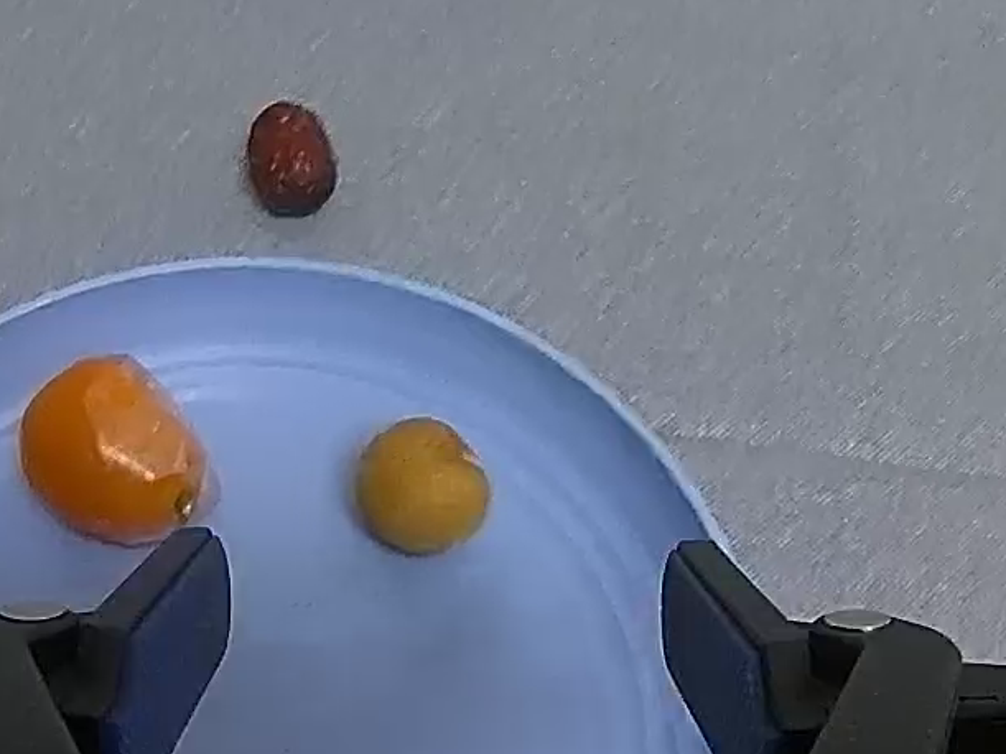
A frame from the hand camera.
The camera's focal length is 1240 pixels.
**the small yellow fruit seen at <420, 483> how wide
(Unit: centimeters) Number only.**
2.7

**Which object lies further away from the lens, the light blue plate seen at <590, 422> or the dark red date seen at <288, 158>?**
dark red date

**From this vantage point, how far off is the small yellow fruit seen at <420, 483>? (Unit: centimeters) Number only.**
24.3

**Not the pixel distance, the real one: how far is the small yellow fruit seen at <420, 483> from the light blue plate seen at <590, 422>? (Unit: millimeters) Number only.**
37

